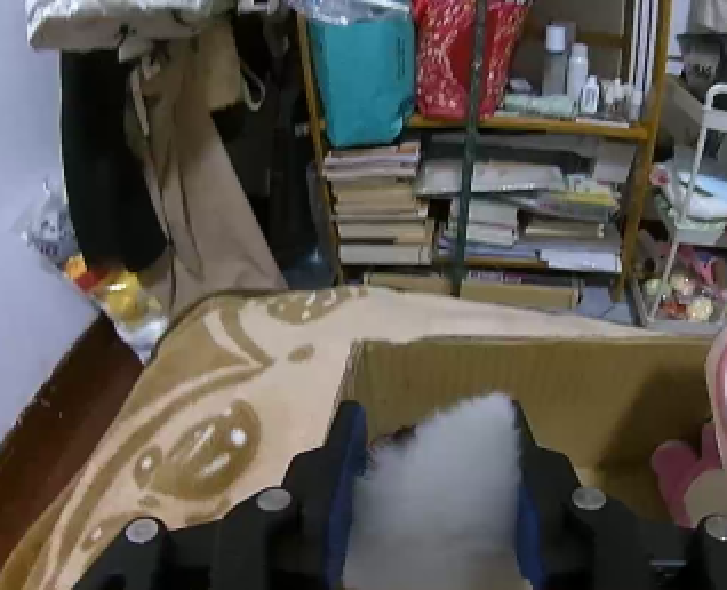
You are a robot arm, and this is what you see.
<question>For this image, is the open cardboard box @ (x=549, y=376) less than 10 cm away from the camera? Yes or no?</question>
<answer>no</answer>
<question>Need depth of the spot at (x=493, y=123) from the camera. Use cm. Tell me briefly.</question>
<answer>Close to 78 cm.</answer>
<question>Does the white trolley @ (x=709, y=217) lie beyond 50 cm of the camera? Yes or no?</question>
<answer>yes</answer>
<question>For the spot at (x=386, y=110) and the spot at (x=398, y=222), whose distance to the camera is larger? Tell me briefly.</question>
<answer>The spot at (x=398, y=222).</answer>
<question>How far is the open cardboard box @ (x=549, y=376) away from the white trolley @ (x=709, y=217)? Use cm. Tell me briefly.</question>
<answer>It's about 70 cm.</answer>
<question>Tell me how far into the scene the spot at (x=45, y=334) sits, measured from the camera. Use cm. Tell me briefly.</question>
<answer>That's 89 cm.</answer>
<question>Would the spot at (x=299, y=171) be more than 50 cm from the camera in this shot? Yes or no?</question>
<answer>yes</answer>
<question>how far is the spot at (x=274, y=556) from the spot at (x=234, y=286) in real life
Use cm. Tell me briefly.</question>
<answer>I get 98 cm.</answer>
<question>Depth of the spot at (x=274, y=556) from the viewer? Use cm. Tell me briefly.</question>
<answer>7 cm or so.</answer>
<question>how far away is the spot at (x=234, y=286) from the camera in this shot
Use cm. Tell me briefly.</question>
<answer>The spot at (x=234, y=286) sits about 100 cm away.</answer>
